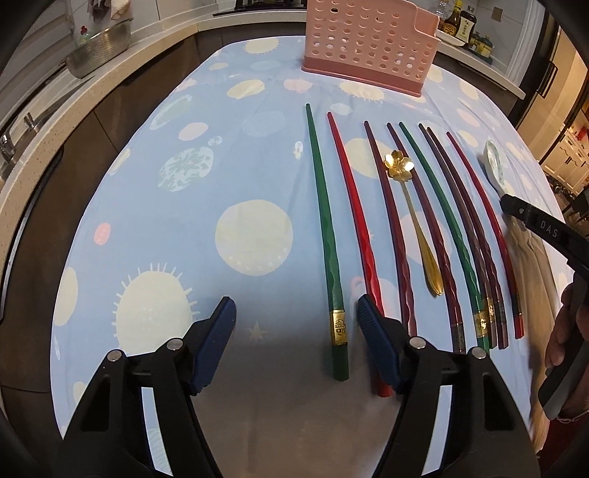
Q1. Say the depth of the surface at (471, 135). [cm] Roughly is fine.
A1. 22 centimeters

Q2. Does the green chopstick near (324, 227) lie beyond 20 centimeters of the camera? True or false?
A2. false

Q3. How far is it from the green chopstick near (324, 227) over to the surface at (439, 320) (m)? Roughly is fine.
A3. 0.10 meters

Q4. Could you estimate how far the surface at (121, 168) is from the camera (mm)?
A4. 168 millimeters

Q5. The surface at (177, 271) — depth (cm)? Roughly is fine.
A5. 13 centimeters

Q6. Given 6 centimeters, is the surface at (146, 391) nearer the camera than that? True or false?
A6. false

